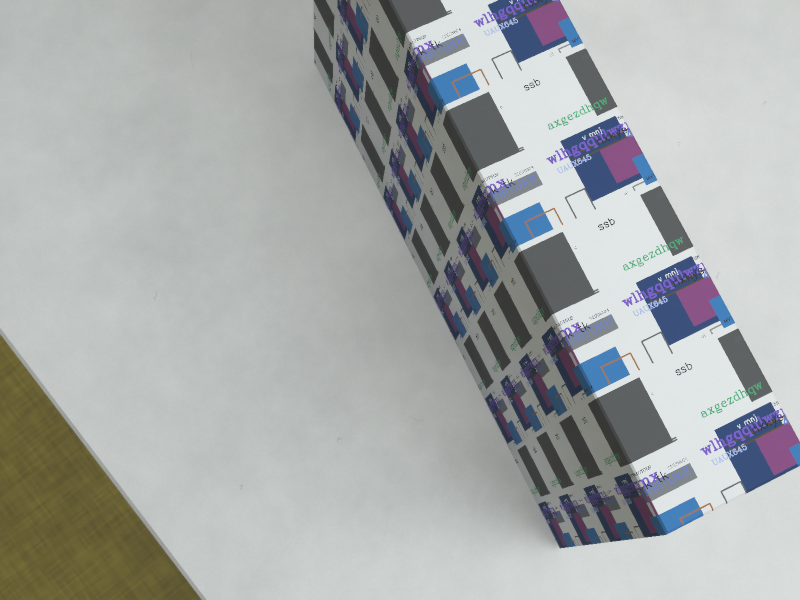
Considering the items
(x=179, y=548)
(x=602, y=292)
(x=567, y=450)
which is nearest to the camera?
(x=602, y=292)

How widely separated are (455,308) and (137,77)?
21.4cm

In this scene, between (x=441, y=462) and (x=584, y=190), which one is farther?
(x=441, y=462)

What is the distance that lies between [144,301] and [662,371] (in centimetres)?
30.5

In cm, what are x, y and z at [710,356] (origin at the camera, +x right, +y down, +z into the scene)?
(11.0, 2.0, 46.9)

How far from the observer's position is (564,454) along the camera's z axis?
552mm

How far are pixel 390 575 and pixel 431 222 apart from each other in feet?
0.591

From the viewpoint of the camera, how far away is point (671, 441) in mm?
462

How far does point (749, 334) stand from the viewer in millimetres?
689

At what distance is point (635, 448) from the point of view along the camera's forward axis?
0.460 metres

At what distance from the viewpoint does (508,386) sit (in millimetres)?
599

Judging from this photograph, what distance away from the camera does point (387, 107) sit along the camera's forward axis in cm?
57.7

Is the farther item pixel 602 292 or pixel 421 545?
pixel 421 545

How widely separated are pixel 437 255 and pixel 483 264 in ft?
0.279

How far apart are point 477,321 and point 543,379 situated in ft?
0.261

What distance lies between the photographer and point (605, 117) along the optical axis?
48.5 centimetres

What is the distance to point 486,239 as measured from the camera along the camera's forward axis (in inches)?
20.16

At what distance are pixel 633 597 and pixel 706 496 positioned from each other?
21.5 centimetres

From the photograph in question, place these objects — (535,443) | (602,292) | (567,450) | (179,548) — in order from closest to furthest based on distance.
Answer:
(602,292), (567,450), (535,443), (179,548)

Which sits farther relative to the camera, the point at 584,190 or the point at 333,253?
the point at 333,253

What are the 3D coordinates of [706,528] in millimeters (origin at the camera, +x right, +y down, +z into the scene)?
(154, 115, 667)

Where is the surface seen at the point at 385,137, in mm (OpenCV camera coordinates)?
(-7, -75, 612)

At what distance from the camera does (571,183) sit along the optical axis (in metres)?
0.479
